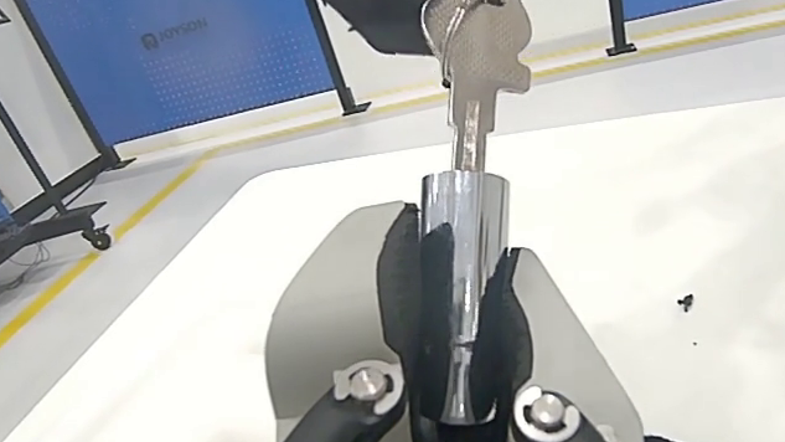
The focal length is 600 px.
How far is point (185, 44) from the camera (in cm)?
310.6
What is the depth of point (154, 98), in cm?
330.1
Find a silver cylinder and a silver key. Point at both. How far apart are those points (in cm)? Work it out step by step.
Silver cylinder: at (464, 202), depth ~ 11.4 cm
Silver key: at (475, 20), depth ~ 12.9 cm
Difference across the image ~ 4.2 cm
Depth difference = 12.9 - 11.4 = 1.5 cm
Straight-line distance = sqrt(difference across the image**2 + depth difference**2) = sqrt(4.2**2 + 1.5**2) = 4.5 cm
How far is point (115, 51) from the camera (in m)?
3.168
